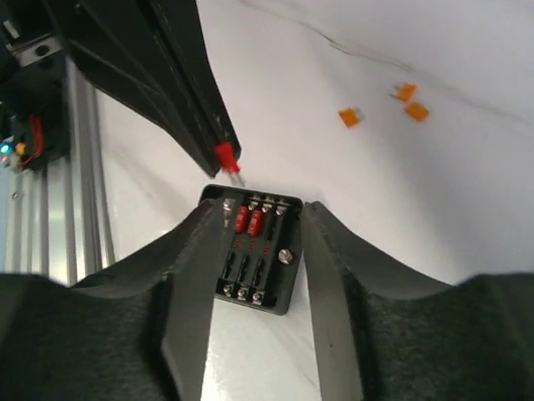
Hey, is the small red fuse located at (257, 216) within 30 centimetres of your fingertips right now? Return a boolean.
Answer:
True
